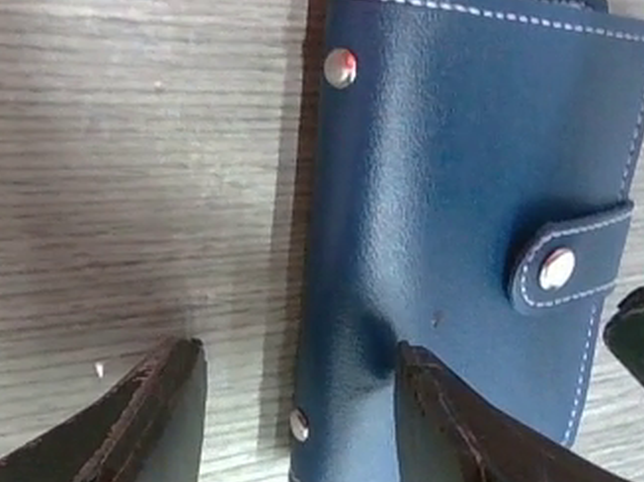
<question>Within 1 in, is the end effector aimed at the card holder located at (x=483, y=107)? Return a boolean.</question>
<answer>False</answer>
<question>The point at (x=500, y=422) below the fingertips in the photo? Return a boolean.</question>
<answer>True</answer>
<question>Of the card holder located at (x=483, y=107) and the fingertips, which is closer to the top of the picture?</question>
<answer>The card holder located at (x=483, y=107)</answer>
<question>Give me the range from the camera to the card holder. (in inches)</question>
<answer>5.7</answer>
